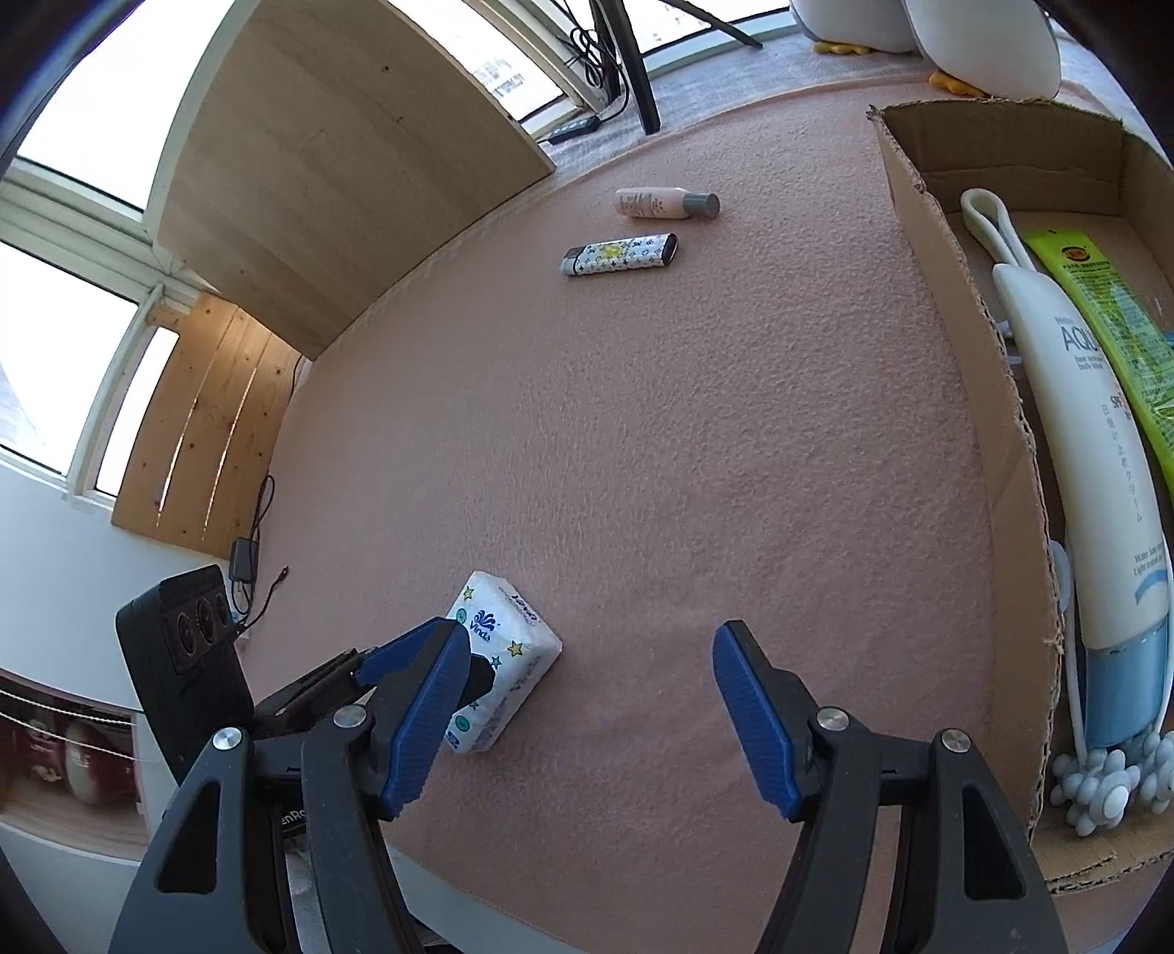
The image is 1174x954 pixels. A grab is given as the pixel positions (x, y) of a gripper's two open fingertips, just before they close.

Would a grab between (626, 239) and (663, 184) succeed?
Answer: Yes

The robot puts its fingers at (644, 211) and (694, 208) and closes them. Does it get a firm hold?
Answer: No

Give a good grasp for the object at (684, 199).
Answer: [[648, 236], [682, 186]]

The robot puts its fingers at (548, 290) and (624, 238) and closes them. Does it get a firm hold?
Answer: No

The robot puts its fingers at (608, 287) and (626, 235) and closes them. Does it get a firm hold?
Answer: Yes

